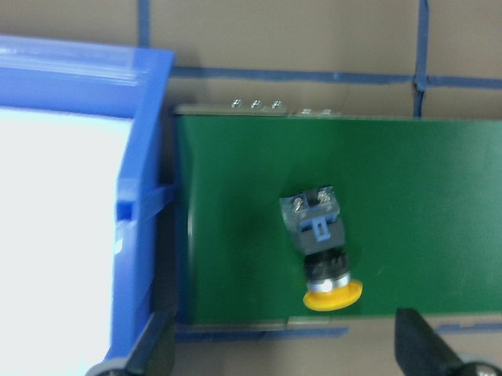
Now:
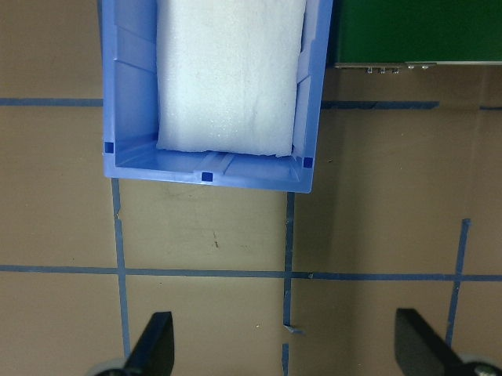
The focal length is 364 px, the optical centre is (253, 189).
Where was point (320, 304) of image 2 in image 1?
out of view
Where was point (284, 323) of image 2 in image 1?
out of view
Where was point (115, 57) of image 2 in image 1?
out of view
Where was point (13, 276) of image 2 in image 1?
out of view
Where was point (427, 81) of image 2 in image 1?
hidden
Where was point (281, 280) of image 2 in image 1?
out of view
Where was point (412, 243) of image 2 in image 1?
out of view
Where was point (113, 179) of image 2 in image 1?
out of view
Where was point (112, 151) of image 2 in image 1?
out of view
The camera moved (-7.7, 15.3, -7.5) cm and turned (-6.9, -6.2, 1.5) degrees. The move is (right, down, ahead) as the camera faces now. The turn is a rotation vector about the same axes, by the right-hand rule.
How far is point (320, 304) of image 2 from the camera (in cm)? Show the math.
Match in image 1: out of view, so can't triangulate
Estimated depth ≈ 52.9 cm
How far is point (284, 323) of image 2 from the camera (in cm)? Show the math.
Match in image 1: out of view, so can't triangulate
Estimated depth ≈ 53.7 cm
